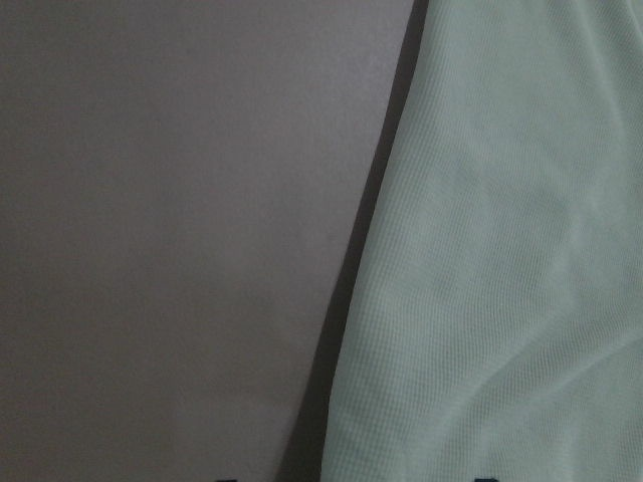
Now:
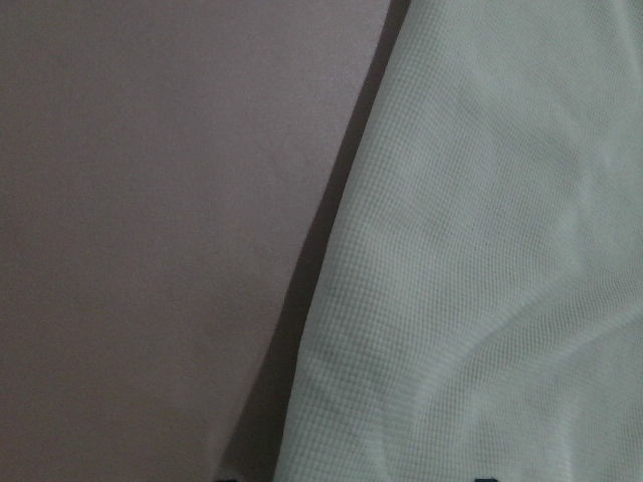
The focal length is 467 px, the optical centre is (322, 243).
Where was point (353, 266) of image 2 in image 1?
[374, 331]
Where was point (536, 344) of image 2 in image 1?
[536, 378]
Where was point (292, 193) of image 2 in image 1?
[319, 269]
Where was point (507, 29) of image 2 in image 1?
[497, 98]
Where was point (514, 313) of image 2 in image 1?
[516, 353]
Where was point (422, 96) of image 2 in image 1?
[425, 172]
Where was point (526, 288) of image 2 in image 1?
[526, 329]
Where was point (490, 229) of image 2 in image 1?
[491, 280]
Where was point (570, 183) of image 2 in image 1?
[560, 229]
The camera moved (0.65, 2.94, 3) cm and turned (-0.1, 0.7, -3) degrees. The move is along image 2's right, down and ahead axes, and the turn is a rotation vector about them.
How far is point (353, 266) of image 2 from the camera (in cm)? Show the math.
Match in image 1: (374, 331)
Lens distortion: small
Without the rotation = (374, 331) rotated by (0.1, -0.7, 3) degrees = (364, 332)
Shift in y = 332 - 266 = 66 px
Pixels from centre = 332 - 243 = 89 px
Depth = (focal length · move down - pixels from centre · move ahead) / shift = (467 · 2.94 - 89 · 3) / 66 = (1372.98 - 267) / 66 = 1105.98 / 66 = 16.8 cm
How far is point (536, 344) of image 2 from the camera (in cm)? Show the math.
Match in image 1: (536, 378)
Lens distortion: small
Without the rotation = (536, 378) rotated by (0.1, -0.7, 3) degrees = (522, 387)
Shift in y = 387 - 344 = 43 px
Pixels from centre = 387 - 243 = 144 px
Depth = (focal length · move down - pixels from centre · move ahead) / shift = (467 · 2.94 - 144 · 3) / 43 = (1372.98 - 432) / 43 = 940.98 / 43 = 21.9 cm
